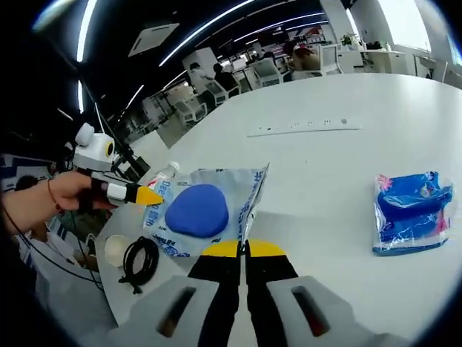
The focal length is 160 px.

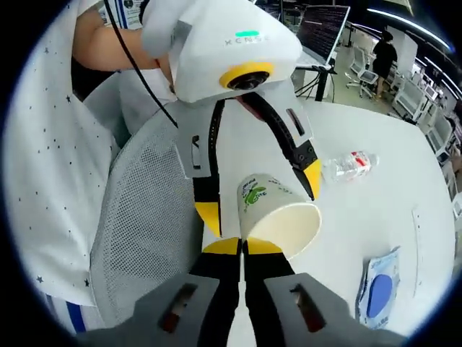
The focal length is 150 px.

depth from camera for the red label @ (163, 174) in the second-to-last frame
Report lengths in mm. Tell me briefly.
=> The camera is 380 millimetres from the red label @ (163, 174) in the second-to-last frame.
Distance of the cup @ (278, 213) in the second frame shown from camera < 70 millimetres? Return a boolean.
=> false
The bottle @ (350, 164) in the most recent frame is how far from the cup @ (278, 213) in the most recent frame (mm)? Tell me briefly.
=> Approximately 258 millimetres.
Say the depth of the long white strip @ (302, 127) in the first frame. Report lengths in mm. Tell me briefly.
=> Close to 335 millimetres.
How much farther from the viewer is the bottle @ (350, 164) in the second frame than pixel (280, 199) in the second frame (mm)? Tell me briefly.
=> 143 millimetres behind.
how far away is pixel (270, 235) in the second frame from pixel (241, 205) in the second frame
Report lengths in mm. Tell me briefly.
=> 45 millimetres or so.
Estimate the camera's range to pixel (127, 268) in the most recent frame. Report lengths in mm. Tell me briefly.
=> 154 millimetres or so.
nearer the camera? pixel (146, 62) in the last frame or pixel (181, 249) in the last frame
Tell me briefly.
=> The closer one is pixel (146, 62) in the last frame.
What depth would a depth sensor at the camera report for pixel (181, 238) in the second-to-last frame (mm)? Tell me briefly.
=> It's about 184 millimetres away.
